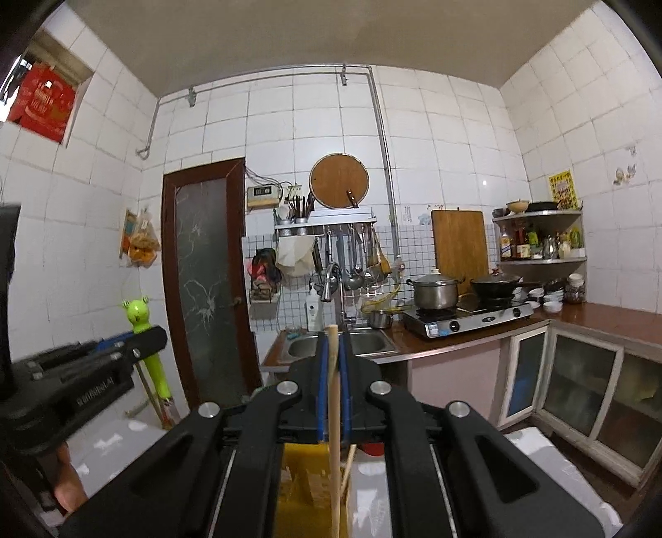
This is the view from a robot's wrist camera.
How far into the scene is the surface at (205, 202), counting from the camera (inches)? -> approx. 59.2 in
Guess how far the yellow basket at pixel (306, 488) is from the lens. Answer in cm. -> approx. 27.0 cm
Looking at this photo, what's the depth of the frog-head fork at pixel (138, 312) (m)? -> approx. 0.141 m
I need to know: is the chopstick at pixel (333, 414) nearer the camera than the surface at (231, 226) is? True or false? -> true
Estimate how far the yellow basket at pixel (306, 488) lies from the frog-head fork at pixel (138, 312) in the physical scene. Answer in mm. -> approx. 331 mm
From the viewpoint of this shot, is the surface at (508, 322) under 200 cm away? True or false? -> true
